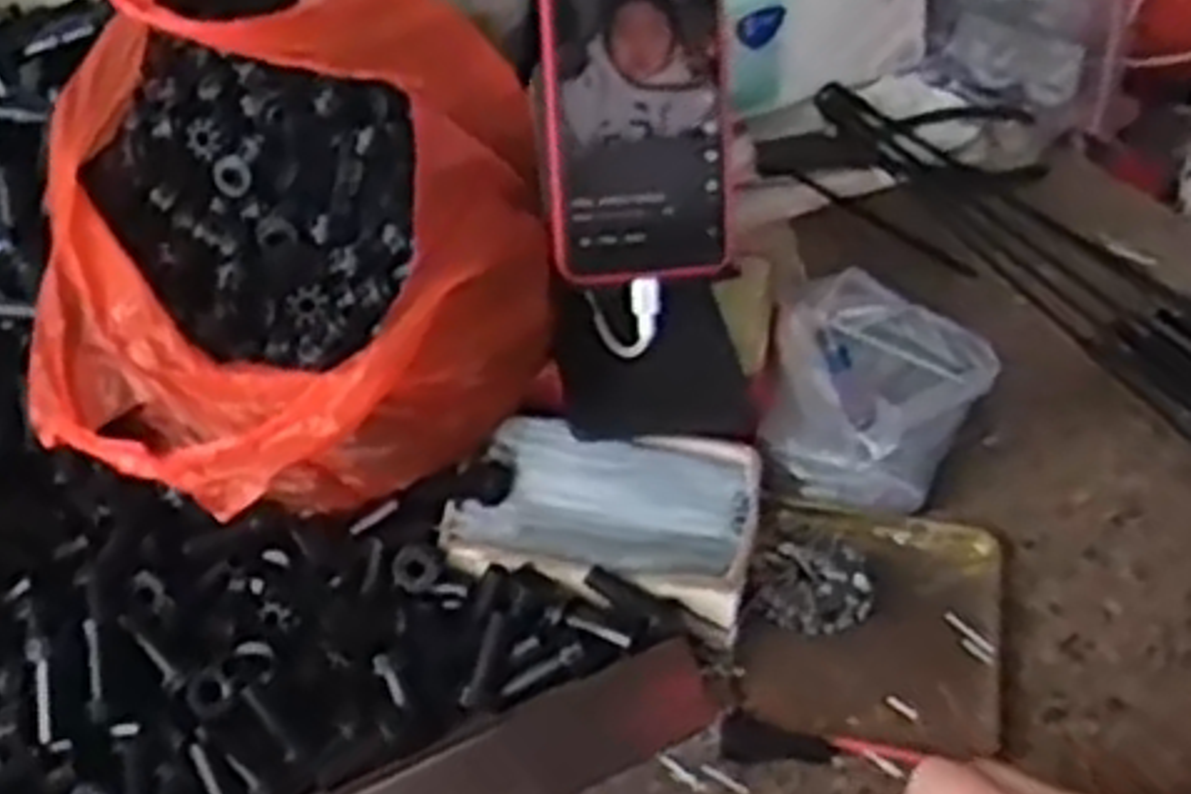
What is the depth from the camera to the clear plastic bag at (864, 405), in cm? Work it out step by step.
Edges: (912, 302), (801, 499)
Actual span across the view: about 10.3 cm
Span in the image = sqrt((912 - 801)^2 + (499 - 302)^2) = 226 px
Focal length: about 1450 px
Depth = focal length * actual span / span in the image = 1450 * 10.3 / 226 = 66.1 cm
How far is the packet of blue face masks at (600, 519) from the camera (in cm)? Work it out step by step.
Edges: (445, 506), (741, 598)
Actual span across the view: about 13.2 cm
Span in the image = sqrt((741 - 445)^2 + (598 - 506)^2) = 310 px
Depth = focal length * actual span / span in the image = 1450 * 13.2 / 310 = 61.7 cm
